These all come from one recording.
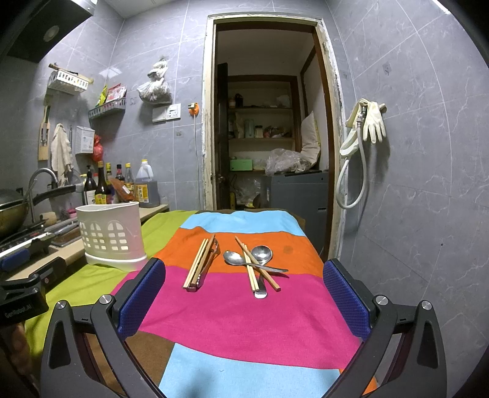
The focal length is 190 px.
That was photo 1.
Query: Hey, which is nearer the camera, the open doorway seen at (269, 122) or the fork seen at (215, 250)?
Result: The fork.
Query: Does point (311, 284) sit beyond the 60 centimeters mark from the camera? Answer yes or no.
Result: No.
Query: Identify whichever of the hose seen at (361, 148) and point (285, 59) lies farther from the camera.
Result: Point (285, 59).
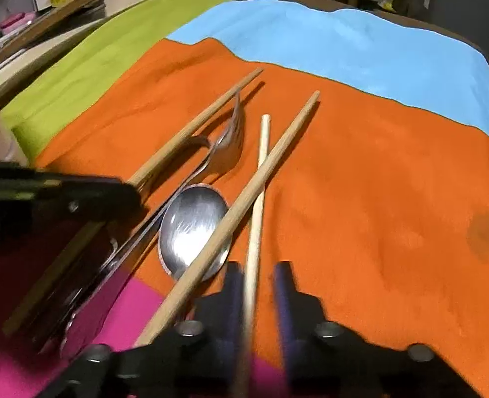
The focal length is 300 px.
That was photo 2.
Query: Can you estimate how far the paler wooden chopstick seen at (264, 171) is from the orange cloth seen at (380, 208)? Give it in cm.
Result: About 6.3 centimeters.
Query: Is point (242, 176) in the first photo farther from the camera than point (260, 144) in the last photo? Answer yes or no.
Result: Yes.
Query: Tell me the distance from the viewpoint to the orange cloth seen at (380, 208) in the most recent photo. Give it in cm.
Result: About 14.3 centimeters.
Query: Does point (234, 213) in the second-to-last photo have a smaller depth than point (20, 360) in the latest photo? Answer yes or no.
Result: No.
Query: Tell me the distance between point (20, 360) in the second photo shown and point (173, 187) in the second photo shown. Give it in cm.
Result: About 12.4 centimeters.
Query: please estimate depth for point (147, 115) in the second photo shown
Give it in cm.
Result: About 20.0 centimeters.
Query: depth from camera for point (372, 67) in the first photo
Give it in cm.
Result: About 55.8 centimeters.
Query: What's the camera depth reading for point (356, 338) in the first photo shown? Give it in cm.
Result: About 14.0 centimeters.
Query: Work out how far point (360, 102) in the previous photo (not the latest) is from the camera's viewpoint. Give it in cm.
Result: About 66.8 centimeters.
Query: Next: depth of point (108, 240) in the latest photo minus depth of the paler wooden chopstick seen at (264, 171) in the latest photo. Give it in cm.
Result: About -2.1 centimeters.
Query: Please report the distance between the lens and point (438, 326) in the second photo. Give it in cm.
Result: About 10.1 centimeters.
